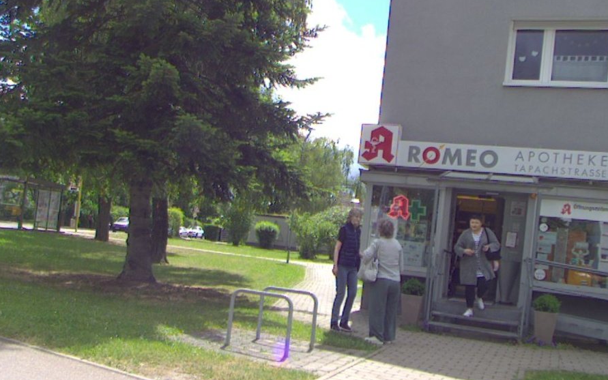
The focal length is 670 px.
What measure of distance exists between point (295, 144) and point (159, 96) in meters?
3.80

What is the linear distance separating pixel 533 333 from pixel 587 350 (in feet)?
2.73

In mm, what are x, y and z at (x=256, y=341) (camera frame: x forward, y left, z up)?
(8227, 598, -1808)

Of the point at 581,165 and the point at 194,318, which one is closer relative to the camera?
the point at 194,318

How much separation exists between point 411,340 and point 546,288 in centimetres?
384

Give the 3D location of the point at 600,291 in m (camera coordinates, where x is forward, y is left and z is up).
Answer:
(12.50, -5.45, -1.81)

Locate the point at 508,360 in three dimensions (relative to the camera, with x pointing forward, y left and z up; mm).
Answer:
(9051, -2746, -2218)

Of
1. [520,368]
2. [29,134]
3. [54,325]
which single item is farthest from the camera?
[29,134]

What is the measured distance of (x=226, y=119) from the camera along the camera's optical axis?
1221 centimetres

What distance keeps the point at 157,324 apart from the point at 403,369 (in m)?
3.00

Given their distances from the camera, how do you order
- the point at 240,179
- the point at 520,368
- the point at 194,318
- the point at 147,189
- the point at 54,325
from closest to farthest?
1. the point at 54,325
2. the point at 520,368
3. the point at 194,318
4. the point at 240,179
5. the point at 147,189

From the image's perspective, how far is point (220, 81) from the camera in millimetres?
14541

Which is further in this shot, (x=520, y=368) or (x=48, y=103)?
(x=48, y=103)

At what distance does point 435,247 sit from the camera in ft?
43.5

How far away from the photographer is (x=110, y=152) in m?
11.3

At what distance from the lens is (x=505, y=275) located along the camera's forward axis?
13.3 m

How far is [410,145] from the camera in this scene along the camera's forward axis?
1364cm

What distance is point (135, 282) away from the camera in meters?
12.8

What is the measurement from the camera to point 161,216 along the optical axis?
74.2ft

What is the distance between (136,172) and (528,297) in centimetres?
755

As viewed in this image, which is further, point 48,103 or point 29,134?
point 48,103

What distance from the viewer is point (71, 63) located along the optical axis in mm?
11602

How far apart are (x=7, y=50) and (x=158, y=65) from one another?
11.8 feet
